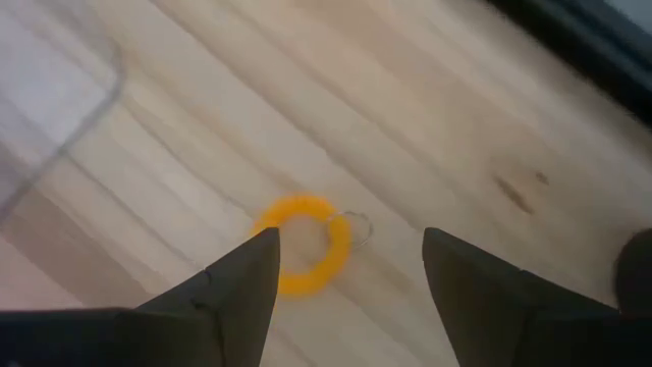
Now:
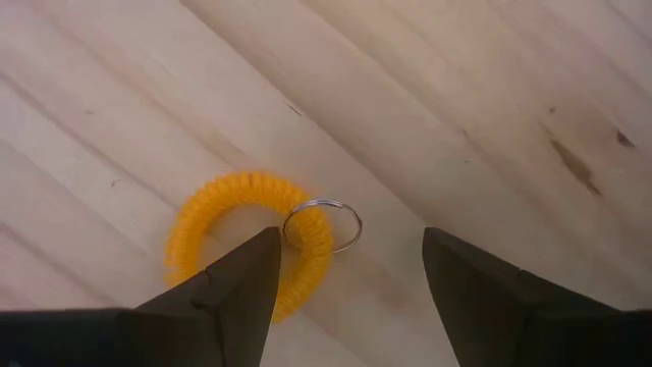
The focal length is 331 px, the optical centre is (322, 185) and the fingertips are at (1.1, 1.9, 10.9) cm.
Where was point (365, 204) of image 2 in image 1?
[375, 216]
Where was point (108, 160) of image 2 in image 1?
[213, 187]
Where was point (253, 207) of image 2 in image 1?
[302, 217]
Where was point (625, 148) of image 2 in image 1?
[543, 183]
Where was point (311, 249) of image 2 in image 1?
[340, 244]
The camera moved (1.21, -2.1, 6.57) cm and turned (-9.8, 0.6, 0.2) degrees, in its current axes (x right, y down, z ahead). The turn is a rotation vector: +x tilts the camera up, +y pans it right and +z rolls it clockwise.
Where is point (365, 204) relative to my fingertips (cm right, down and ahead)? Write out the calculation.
In image 1: (375, 216)
Lens distortion: small
Corrected for the turn = (375, 216) rotated by (9.8, -0.6, -0.2) degrees = (371, 159)
Disparity in y = 159 − 204 = -45 px
Pixels from centre = 159 − 185 = -26 px
Depth = (focal length × move down − pixels from centre × move ahead) ÷ disparity = (331 × (-2.1) − (-26) × 6.57) ÷ (-45) = (-695.1 − (-170.82)) ÷ (-45) = -524.28 ÷ (-45) = 11.7 cm
Right of the camera = (x − centre x) × depth ÷ focal length = (365 − 322) × 11.7 ÷ 331 = 1.5 cm
Down from the camera = (y − centre y) × depth ÷ focal length = (204 − 185) × 11.7 ÷ 331 = 0.7 cm
Offset = (right, down, depth) − fingertips = (1.5, 0.7, 11.7) − (1.1, 1.9, 10.9) = (0.4, -1.2, 0.8) cm
Between the fingers? maybe
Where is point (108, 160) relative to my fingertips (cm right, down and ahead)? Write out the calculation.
In image 1: (213, 187)
Lens distortion: small
Corrected for the turn = (213, 187) rotated by (9.8, -0.6, -0.2) degrees = (208, 130)
Disparity in x = 208 − 108 = 100 px
Pixels from centre = 208 − 322 = -114 px
Depth = (focal length × move right − pixels from centre × move ahead) ÷ disparity = (331 × 1.21 − (-114) × 6.57) ÷ 100 = (400.51 − (-748.98)) ÷ 100 = 1149.49 ÷ 100 = 11.5 cm
Right of the camera = (x − centre x) × depth ÷ focal length = (108 − 322) × 11.5 ÷ 331 = -7.4 cm
Down from the camera = (y − centre y) × depth ÷ focal length = (160 − 185) × 11.5 ÷ 331 = -0.9 cm
Offset = (right, down, depth) − fingertips = (-7.4, -0.9, 11.5) − (1.1, 1.9, 10.9) = (-8.5, -2.8, 0.6) cm
Between the fingers? no
